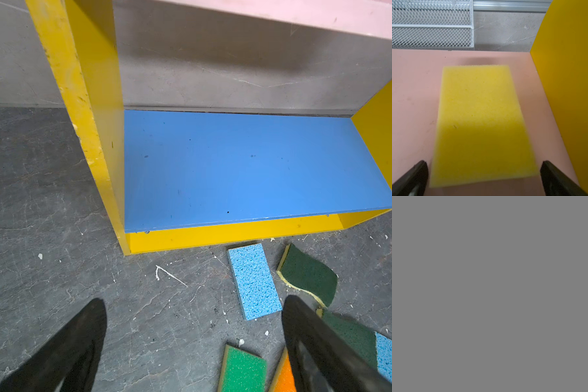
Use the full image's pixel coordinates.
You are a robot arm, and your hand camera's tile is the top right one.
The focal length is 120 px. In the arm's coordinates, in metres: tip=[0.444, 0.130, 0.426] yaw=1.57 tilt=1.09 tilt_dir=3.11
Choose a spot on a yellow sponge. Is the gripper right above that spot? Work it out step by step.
Yellow sponge: at (478, 120)
Going straight down, the gripper lands at: (483, 165)
Gap right in the image ≈ -0.004 m
Gap up in the image ≈ 0.027 m
Image right, in the arm's axes = (cos(yaw), sin(yaw)) = (cos(1.57), sin(1.57)) = (0.001, 1.000)
Image up, in the arm's axes = (-sin(yaw), cos(yaw)) = (-1.000, 0.001)
Move = gap right × image right + gap up × image up = -0.004 × (0.001, 1.000) + 0.027 × (-1.000, 0.001) = (-0.027, -0.004) m
Target = tip + move = (0.444, 0.130) + (-0.027, -0.004) = (0.417, 0.126) m
Length of the move = √((-0.027)² + (-0.004)²) = 0.027 m
Lined up (within 0.02 m)? 0.027 ≥ 0.02, so no
